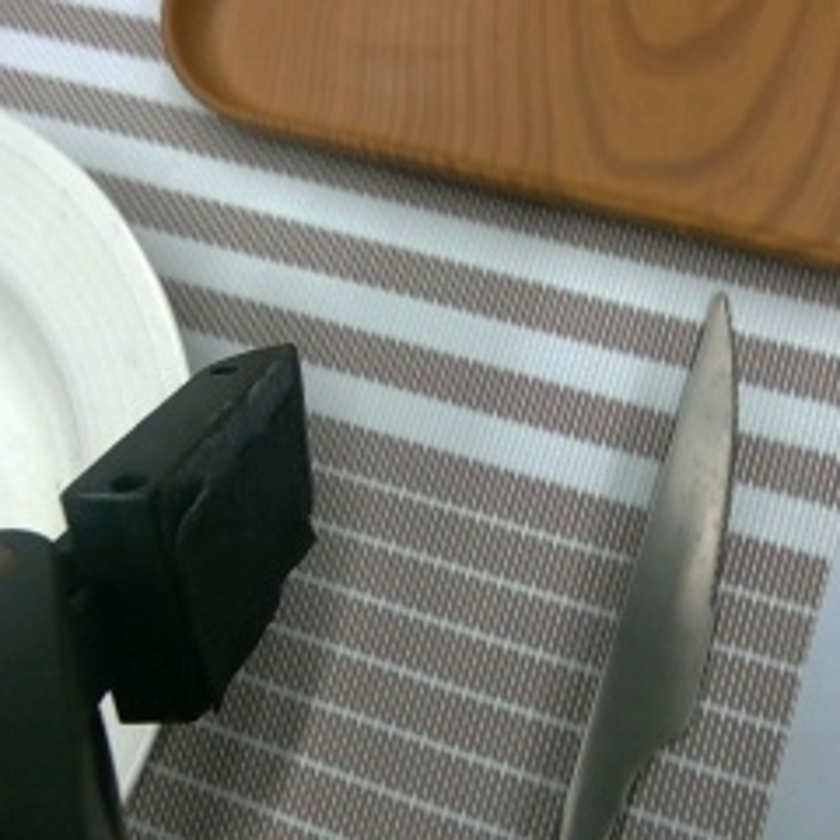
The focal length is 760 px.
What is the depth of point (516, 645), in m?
0.17
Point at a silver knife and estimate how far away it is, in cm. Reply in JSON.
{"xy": [670, 579], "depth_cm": 16.6}
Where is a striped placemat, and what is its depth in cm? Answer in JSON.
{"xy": [453, 351], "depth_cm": 18.4}
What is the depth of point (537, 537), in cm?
17.5
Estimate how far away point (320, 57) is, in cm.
19.7
